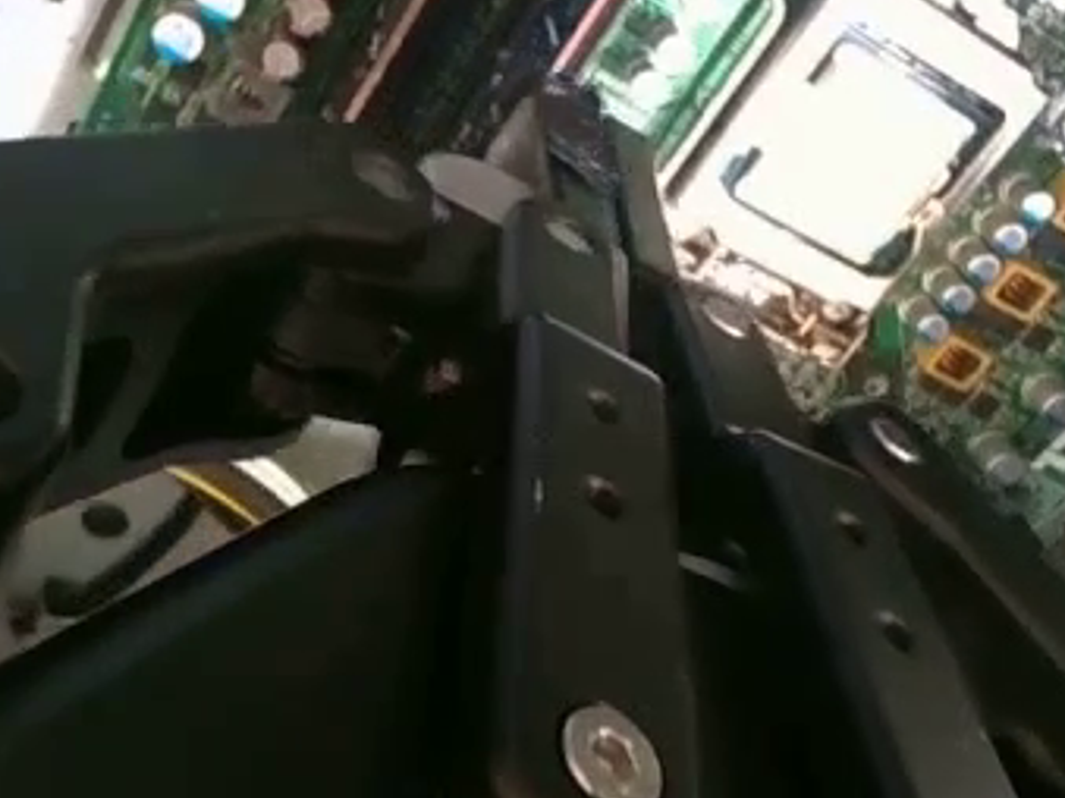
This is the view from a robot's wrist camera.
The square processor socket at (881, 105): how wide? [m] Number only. 0.055
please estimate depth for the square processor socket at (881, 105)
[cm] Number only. 21.3
